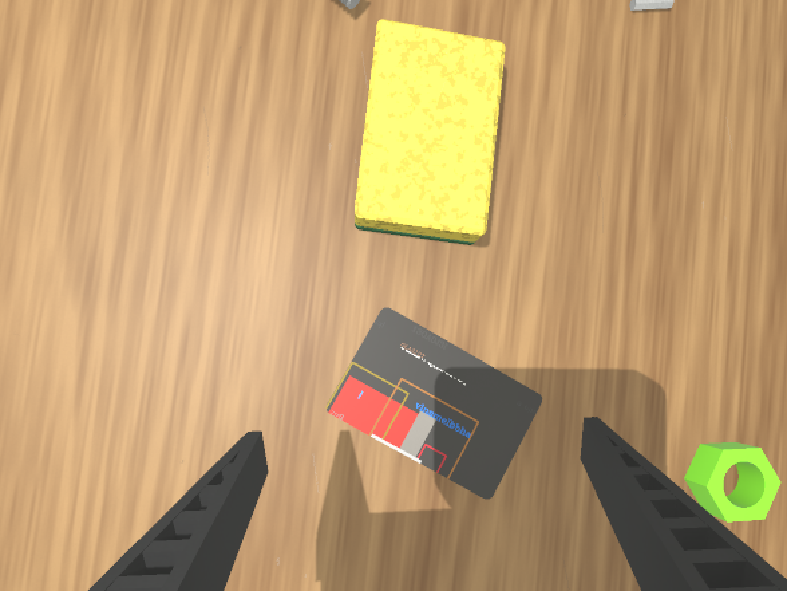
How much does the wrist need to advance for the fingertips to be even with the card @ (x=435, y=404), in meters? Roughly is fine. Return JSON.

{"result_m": 0.09}

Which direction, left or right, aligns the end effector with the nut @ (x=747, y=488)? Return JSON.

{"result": "right"}

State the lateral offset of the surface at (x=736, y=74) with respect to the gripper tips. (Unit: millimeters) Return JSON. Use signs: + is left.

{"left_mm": -164}

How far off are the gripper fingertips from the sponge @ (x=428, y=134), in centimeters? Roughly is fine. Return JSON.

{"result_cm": 14}

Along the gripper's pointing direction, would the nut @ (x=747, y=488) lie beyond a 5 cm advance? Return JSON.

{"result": true}

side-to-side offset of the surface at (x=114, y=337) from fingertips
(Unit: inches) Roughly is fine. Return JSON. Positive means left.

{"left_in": 5}

